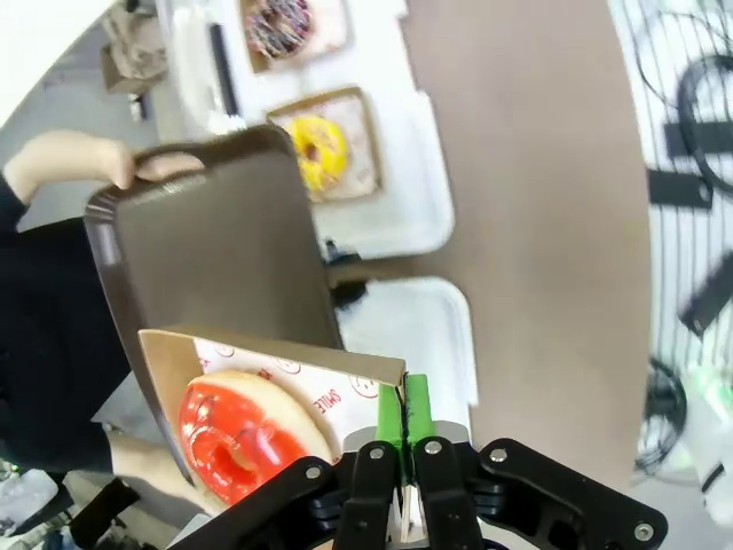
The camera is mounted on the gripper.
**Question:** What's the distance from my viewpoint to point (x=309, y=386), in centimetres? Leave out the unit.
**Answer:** 16.9

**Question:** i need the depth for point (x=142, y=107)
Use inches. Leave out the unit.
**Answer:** 67.9

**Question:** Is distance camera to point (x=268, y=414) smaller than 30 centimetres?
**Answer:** Yes

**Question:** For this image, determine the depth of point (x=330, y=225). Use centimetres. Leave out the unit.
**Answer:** 53.3

